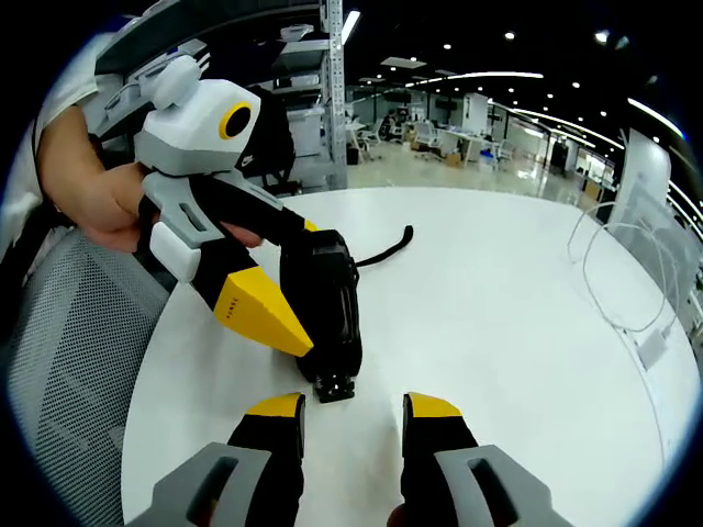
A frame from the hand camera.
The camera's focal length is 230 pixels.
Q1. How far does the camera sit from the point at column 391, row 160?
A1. Depth: 3513 millimeters.

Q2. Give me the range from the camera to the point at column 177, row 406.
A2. I'd say 131 millimeters.

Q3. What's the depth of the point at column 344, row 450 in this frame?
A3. I'd say 120 millimeters.

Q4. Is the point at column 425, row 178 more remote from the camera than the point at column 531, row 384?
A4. Yes.

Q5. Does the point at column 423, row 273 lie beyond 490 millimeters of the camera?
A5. No.

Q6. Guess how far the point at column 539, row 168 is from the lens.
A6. About 3281 millimeters.

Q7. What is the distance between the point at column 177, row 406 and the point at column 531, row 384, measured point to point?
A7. approx 299 millimeters

